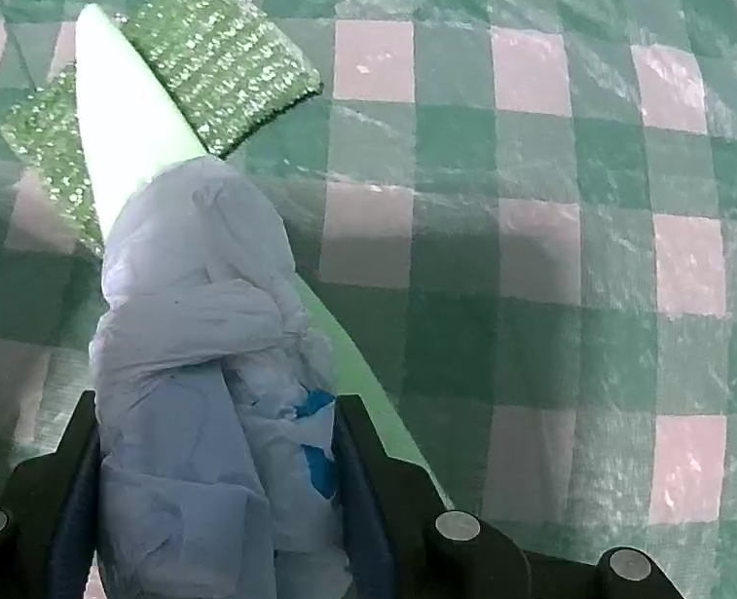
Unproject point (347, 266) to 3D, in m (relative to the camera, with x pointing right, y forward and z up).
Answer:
(-0.007, 0.196, 0.011)

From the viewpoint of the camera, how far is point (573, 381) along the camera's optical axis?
0.19 metres

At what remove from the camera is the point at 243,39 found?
0.656 feet

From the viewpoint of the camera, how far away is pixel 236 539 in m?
0.08

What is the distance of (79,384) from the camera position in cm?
18.1

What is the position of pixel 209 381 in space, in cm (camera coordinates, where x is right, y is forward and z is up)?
(-2.5, 9.4, -1.3)

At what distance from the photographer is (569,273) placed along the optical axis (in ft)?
0.64

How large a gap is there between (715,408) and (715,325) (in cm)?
2.8

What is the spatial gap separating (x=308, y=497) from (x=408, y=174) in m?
0.13

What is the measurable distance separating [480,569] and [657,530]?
0.14 meters

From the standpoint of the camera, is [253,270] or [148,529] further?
[253,270]

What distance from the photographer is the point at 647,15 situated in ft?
0.69

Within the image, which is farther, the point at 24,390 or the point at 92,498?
the point at 24,390

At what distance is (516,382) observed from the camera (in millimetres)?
187

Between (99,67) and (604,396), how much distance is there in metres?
0.20

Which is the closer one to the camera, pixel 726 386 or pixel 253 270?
pixel 253 270

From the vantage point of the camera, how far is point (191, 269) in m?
0.10

